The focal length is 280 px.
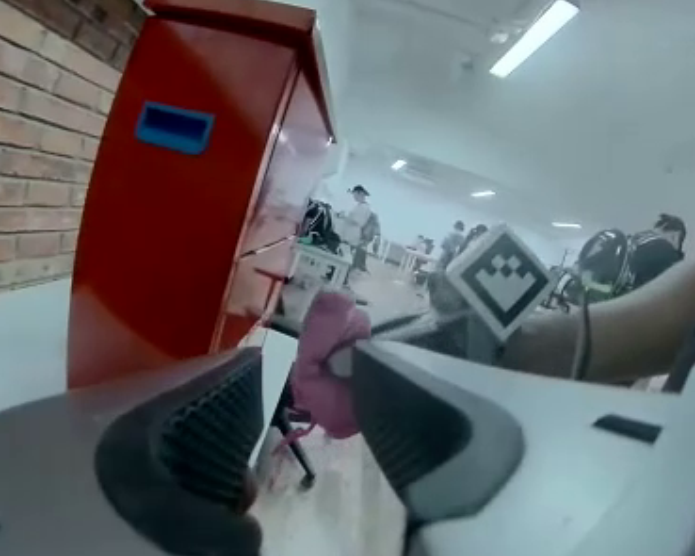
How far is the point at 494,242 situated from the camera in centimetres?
20.5

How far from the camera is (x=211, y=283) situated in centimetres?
23.0

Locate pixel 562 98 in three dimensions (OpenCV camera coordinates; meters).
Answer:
(2.492, -1.805, 2.431)

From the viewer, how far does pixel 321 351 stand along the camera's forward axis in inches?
9.33

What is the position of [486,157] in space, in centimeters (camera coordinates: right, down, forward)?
(180.6, -143.0, 325.1)

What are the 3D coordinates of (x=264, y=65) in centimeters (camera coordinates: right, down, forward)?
(-6.6, -17.4, 18.5)

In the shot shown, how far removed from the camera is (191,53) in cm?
17.7

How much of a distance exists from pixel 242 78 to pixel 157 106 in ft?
0.275

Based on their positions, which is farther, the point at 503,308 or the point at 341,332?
the point at 341,332

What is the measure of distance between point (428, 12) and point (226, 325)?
270.1cm

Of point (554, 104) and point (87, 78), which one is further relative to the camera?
point (554, 104)

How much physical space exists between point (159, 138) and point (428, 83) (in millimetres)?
3748

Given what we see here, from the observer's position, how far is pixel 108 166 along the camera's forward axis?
0.653 ft

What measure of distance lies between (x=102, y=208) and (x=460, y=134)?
3.784m

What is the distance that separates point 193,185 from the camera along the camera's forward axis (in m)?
0.207

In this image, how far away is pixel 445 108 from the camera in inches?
119.88

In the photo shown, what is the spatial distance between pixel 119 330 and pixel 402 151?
3.625 meters

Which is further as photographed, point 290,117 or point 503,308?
point 290,117

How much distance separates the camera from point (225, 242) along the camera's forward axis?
0.725 feet

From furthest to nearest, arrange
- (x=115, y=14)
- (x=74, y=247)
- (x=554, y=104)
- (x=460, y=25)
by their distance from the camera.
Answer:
(x=554, y=104)
(x=460, y=25)
(x=74, y=247)
(x=115, y=14)

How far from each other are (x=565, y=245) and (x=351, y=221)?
350.4 centimetres

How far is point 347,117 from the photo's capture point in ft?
10.554

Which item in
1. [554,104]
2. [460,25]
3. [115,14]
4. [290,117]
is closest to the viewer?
[290,117]
